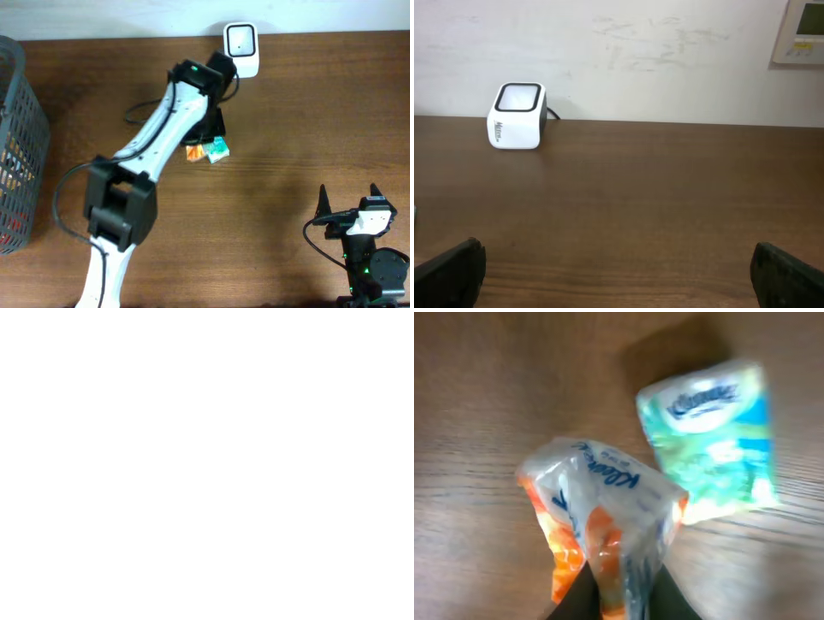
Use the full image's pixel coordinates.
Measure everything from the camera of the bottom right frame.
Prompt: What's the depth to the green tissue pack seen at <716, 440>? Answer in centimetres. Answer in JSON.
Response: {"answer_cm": 12.9}

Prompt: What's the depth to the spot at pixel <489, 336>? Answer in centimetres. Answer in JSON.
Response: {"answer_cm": 14.5}

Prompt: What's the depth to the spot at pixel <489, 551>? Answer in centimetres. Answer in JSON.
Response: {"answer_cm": 20.6}

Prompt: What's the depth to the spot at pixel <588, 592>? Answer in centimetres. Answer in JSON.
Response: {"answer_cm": 6.8}

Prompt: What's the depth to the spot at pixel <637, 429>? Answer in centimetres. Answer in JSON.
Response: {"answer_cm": 16.0}

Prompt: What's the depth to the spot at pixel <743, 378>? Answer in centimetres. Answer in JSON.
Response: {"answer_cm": 11.5}

